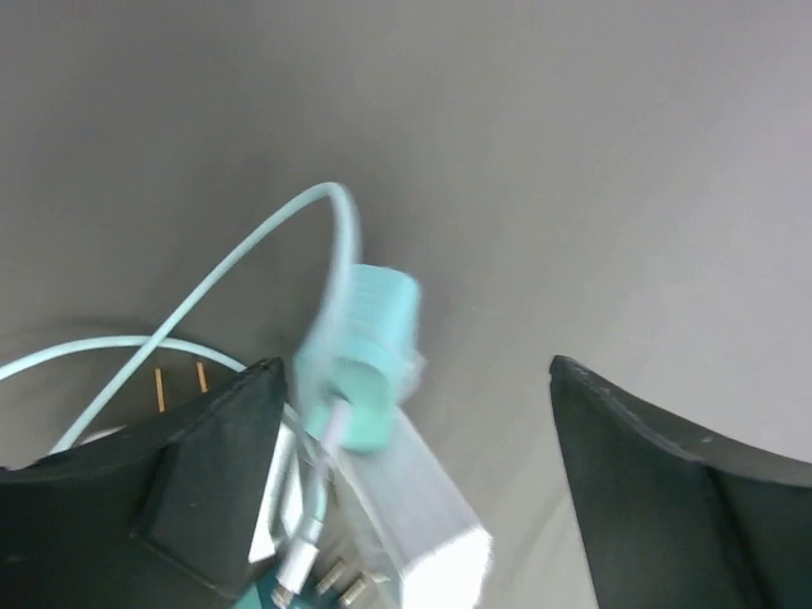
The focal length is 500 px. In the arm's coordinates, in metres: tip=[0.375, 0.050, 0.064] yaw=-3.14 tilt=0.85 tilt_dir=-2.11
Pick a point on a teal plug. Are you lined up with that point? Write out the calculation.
Teal plug: pixel (368, 355)
Where the gripper would land if it went straight down: (358, 339)
Error right in the picture ≈ -0.022 m (as if seen from straight overhead; perspective puts the point's pixel right of the landing spot)
Error up in the picture ≈ 0.011 m (as if seen from straight overhead; perspective puts the point's pixel below the landing spot)
Picture right, in the arm's axes = (cos(yaw), sin(yaw)) = (cos(-3.14), sin(-3.14)) = (-1.000, -0.002)
Picture up, in the arm's axes = (-sin(yaw), cos(yaw)) = (0.002, -1.000)
Move = error right × picture right + error up × picture up = -0.022 × (-1.000, -0.002) + 0.011 × (0.002, -1.000) = (0.022, -0.011) m
New position = tip + move = (0.375, 0.050) + (0.022, -0.011) = (0.397, 0.039) m
Distance to move = √(0.022² + (-0.011)²) = 0.025 m
Lined up (within 0.02 m)? 0.025 ≥ 0.02, so no
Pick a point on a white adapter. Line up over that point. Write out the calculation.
White adapter: pixel (425, 514)
Where the gripper would land if it went straight down: (358, 339)
Error right in the picture ≈ -0.006 m (as if seen from straight overhead; perspective puts the point's pixel right of the landing spot)
Error up in the picture ≈ -0.037 m
Picture right, in the arm's axes = (cos(yaw), sin(yaw)) = (cos(-3.14), sin(-3.14)) = (-1.000, -0.002)
Picture up, in the arm's axes = (-sin(yaw), cos(yaw)) = (0.002, -1.000)
Move = error right × picture right + error up × picture up = -0.006 × (-1.000, -0.002) + (-0.037) × (0.002, -1.000) = (0.006, 0.037) m
New position = tip + move = (0.375, 0.050) + (0.006, 0.037) = (0.381, 0.087) m
Distance to move = √(0.006² + 0.037²) = 0.037 m
Lined up already (within 0.02 m)? 0.037 ≥ 0.02, so no
